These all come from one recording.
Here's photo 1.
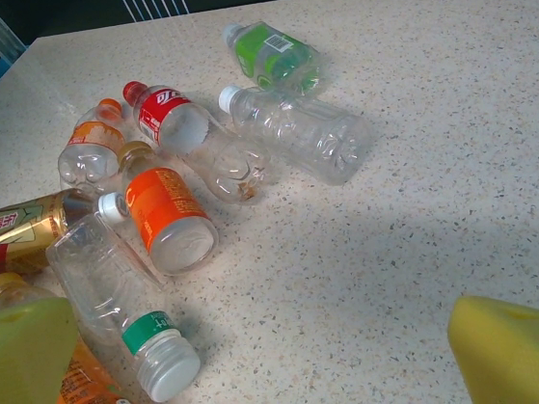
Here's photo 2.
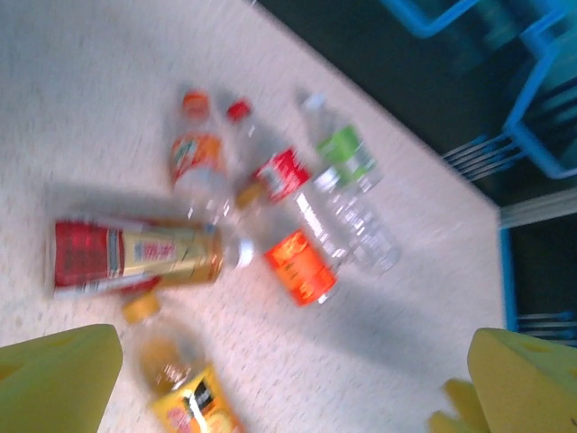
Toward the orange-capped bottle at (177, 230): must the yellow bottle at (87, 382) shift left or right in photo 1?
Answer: right
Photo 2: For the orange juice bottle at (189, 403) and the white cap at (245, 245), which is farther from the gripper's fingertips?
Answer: white cap
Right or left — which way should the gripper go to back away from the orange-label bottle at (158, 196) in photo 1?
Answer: right
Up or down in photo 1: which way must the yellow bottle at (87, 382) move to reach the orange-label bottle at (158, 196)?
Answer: up
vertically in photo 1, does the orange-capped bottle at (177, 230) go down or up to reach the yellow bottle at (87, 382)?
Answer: down
